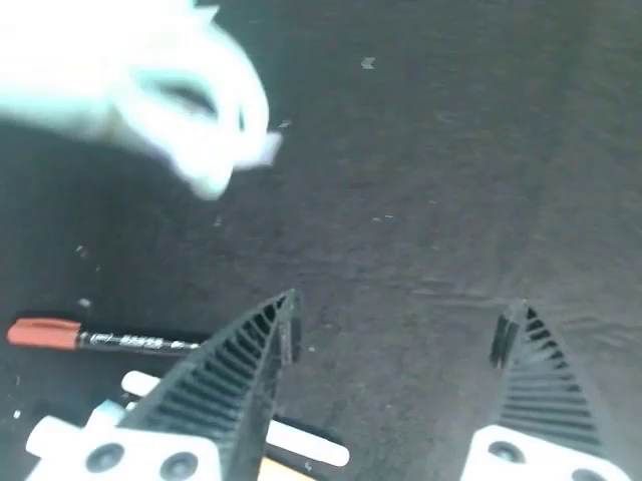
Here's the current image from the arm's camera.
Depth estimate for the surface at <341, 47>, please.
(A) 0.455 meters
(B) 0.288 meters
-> (B)
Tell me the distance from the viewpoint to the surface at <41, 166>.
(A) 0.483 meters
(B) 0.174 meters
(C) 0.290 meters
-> (C)
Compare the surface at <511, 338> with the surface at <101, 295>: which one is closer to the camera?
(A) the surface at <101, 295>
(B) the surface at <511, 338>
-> (B)
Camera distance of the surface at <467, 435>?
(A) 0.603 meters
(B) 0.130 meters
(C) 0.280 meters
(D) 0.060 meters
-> (C)
